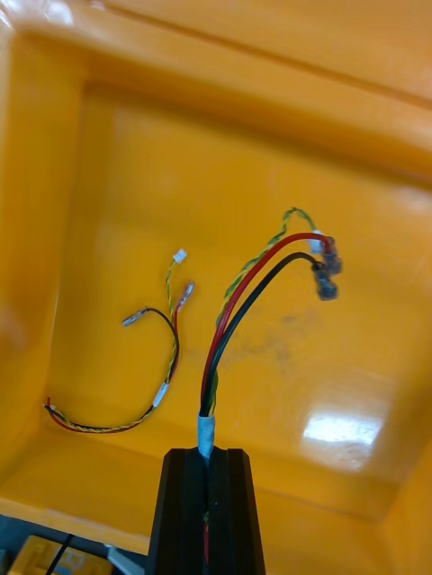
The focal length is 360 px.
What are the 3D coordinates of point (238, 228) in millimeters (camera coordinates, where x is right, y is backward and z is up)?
(19, -227, 37)

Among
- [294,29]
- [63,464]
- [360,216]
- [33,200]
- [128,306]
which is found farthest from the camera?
[63,464]

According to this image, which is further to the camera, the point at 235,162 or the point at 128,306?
the point at 128,306

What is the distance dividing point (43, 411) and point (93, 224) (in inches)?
6.41

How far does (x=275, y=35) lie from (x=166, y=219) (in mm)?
120

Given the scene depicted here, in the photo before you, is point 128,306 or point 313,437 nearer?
point 128,306

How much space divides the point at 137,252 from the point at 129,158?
0.194ft

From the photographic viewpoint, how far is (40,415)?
288 mm

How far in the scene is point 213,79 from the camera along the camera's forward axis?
0.144 metres

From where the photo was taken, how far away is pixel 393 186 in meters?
0.211

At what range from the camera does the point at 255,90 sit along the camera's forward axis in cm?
14.4

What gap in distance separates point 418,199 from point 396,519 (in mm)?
254

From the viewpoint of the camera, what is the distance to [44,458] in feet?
0.897

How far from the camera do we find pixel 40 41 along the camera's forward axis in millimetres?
149

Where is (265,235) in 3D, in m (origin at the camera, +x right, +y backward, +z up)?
(0.037, -0.227, 0.033)

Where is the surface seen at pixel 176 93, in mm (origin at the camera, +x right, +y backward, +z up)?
(-17, -191, 105)

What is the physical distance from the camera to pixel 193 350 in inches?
10.25

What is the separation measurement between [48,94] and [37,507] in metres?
0.259

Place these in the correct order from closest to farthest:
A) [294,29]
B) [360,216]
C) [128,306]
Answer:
[294,29] → [360,216] → [128,306]

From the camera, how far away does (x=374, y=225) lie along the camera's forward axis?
22.0 cm

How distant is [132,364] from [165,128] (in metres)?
0.166

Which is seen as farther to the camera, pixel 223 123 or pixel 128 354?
pixel 128 354

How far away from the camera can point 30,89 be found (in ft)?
0.536
